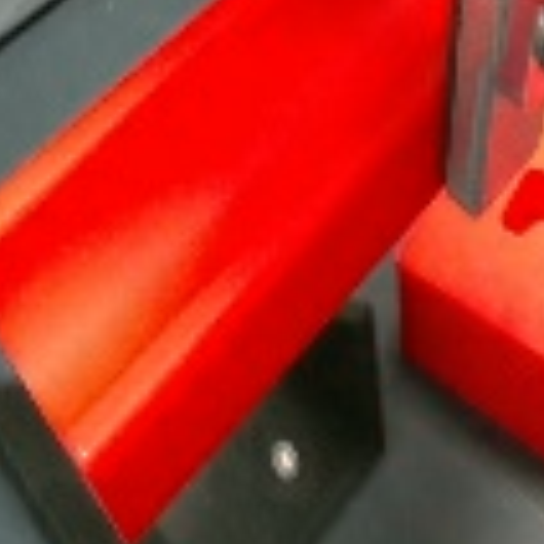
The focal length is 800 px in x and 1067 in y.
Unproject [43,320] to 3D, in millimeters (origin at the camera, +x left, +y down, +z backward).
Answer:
(31, 5, -115)

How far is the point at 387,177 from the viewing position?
0.14m

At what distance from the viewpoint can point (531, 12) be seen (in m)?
0.12

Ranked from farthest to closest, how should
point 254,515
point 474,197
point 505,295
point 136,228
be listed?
point 254,515 → point 505,295 → point 474,197 → point 136,228

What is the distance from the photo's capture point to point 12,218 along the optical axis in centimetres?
11.7

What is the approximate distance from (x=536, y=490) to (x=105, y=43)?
293 millimetres

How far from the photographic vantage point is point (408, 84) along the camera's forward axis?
137 millimetres

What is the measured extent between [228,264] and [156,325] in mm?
13

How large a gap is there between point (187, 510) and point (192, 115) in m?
0.20

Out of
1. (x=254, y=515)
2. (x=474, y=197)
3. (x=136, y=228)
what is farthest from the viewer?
(x=254, y=515)

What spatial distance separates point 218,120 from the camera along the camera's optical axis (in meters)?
0.13

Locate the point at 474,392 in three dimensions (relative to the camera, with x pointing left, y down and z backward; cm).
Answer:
(-7.9, 3.5, -30.6)

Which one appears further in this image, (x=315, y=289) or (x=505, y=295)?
(x=505, y=295)

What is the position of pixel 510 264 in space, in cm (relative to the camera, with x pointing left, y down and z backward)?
(-8.6, -0.2, -28.1)

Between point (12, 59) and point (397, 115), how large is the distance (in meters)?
0.37

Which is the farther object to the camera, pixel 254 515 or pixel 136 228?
pixel 254 515

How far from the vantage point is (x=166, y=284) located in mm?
120

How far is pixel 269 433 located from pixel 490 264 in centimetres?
9.9

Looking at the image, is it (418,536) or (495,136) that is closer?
(495,136)

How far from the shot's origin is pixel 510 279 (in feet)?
0.91

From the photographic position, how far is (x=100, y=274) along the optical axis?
118 mm

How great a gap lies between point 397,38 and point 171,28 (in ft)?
1.07

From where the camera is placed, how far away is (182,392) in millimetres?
118
